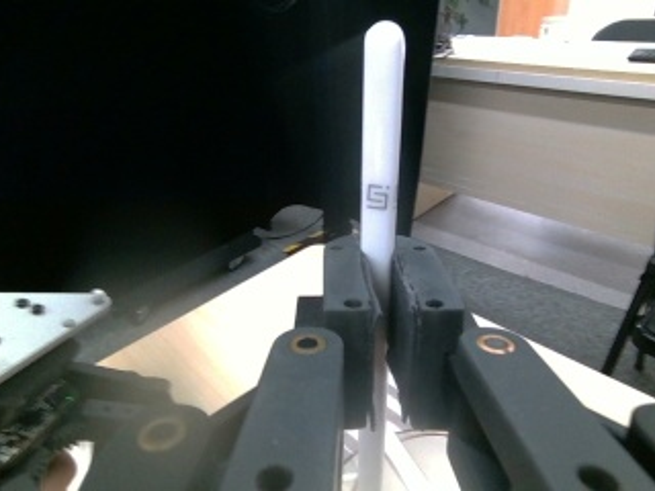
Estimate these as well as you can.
Prompt: Compute the norm of the vector from the spot at (203,338) to the white chopstick at pixel (379,131). Use metres. No need to be exact. Tell me briefly.
Response: Roughly 0.47 m.

Prompt: Compute the norm of the vector from the spot at (537,93) to the spot at (594,352). Use metres. No need to be exact. Tell me briefly.
Response: Roughly 0.80 m.

Prompt: Compute the norm of the vector from the spot at (95,88) to the spot at (132,277). Use metres. No need to be exact. Tell me briefly.
Response: Roughly 0.60 m.

